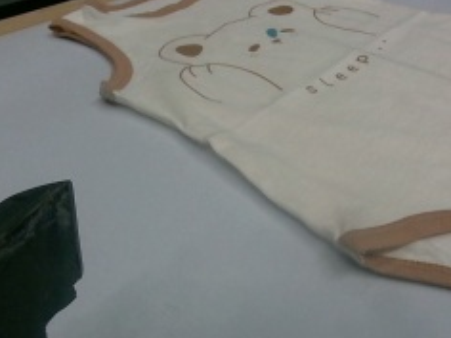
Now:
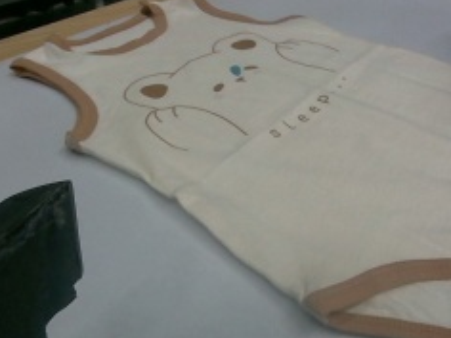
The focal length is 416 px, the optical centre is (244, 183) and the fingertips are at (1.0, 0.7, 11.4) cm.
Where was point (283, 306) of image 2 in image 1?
[317, 247]
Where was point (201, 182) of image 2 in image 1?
[234, 130]
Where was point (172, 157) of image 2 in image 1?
[205, 108]
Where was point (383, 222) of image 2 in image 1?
[424, 173]
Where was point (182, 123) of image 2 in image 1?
[216, 78]
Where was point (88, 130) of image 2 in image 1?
[123, 83]
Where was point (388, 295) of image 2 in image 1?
[430, 241]
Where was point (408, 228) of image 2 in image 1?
out of view
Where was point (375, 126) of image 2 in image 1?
[417, 85]
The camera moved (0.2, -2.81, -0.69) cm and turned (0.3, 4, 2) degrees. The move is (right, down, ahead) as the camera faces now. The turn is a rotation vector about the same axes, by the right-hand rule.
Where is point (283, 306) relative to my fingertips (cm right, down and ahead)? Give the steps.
Match in image 1: (317, 247)
Lens distortion: small
Without the rotation = (317, 247) rotated by (-0.3, -4, -2) degrees = (290, 247)
Shift in y = 247 - 306 = -59 px
Pixels from centre = 247 - 183 = 64 px
Depth = (focal length * move down - pixels from centre * move ahead) / shift = (416 * (-2.81) - 64 * (-0.69)) / (-59) = (-1168.96 - (-44.16)) / (-59) = -1124.8 / (-59) = 19.1 cm
Right of the camera = (x - centre x) * depth / focal length = (283 - 244) * 19.1 / 416 = 1.8 cm
Down from the camera = (y - centre y) * depth / focal length = (306 - 183) * 19.1 / 416 = 5.6 cm
Offset = (right, down, depth) - fingertips = (1.8, 5.6, 19.1) - (1.0, 0.7, 11.4) = (0.8, 4.9, 7.7) cm
Between the fingers? no
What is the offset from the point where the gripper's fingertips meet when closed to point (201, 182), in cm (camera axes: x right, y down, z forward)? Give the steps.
Match in image 1: (234, 130)
Lens distortion: small
Without the rotation = (234, 130) rotated by (-0.3, -4, -2) degrees = (203, 133)
Shift in y = 133 - 182 = -49 px
Pixels from centre = 133 - 183 = -50 px
Depth = (focal length * move down - pixels from centre * move ahead) / shift = (416 * (-2.81) - (-50) * (-0.69)) / (-49) = (-1168.96 - 34.5) / (-49) = -1203.46 / (-49) = 24.6 cm
Right of the camera = (x - centre x) * depth / focal length = (201 - 244) * 24.6 / 416 = -2.5 cm
Down from the camera = (y - centre y) * depth / focal length = (182 - 183) * 24.6 / 416 = -0.1 cm
Offset = (right, down, depth) - fingertips = (-2.5, -0.1, 24.6) - (1.0, 0.7, 11.4) = (-3.5, -0.8, 13.2) cm
Between the fingers? no
